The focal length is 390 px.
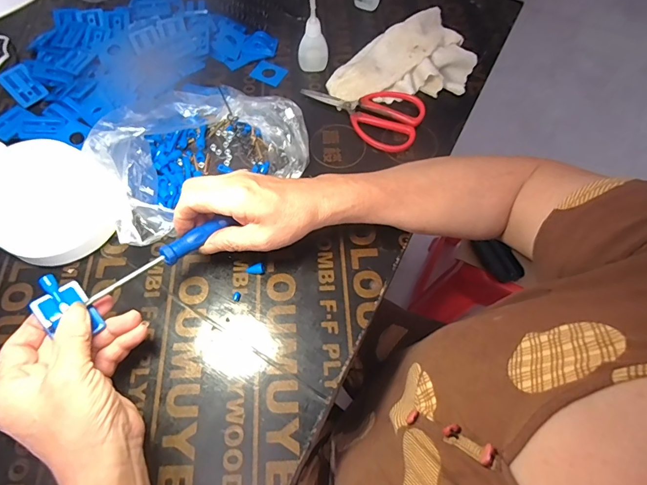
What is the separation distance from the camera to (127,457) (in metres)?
0.254

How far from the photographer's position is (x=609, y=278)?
0.257m

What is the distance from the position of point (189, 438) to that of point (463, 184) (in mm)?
323

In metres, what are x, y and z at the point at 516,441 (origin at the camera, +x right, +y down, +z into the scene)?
(0.099, 0.102, 0.208)

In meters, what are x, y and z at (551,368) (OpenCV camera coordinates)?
(0.129, 0.071, 0.228)

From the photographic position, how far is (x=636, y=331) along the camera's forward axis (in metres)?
0.214

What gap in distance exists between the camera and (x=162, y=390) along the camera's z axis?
329 mm

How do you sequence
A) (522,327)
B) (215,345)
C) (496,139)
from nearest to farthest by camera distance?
1. (522,327)
2. (215,345)
3. (496,139)

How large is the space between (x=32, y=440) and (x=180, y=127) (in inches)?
12.69

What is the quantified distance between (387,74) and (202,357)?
1.242 ft

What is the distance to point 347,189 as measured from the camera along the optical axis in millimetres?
347

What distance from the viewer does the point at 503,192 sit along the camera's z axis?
1.213 feet

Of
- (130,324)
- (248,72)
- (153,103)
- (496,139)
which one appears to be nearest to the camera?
(130,324)

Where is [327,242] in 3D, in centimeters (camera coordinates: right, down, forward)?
(0.4, -0.1, 39.3)

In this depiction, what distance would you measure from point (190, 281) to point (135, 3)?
437mm

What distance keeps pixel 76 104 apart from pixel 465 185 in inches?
17.74

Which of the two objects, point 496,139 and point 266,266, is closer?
point 266,266

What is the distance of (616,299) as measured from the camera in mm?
235

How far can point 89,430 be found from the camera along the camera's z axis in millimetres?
239

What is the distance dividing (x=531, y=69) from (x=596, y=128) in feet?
1.159

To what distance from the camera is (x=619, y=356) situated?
0.209 m

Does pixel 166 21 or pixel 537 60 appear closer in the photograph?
pixel 166 21

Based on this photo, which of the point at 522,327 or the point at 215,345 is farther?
the point at 215,345
